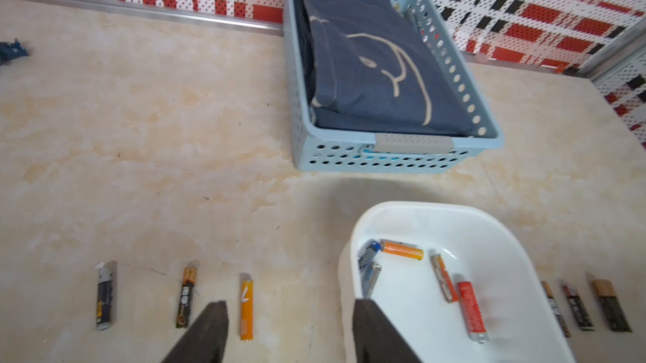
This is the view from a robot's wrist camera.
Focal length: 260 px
- How far is the grey battery at (x=107, y=269) in front of your fingers, counting only the direction they point? Give it in mm. Leave out the unit.
= 98
- I wonder which is closer to the gripper fingertips, the red battery at (x=473, y=320) or the orange battery at (x=398, y=248).
= orange battery
- To get my fingers lined up with the light blue basket at (x=325, y=149), which way and how far do I move sideways? Give it in mm. Leave out the unit. Use signs: + is right.
= 36
- Horizontal alignment with the grey battery at (x=107, y=269) requires moving which way, left or right?
= left
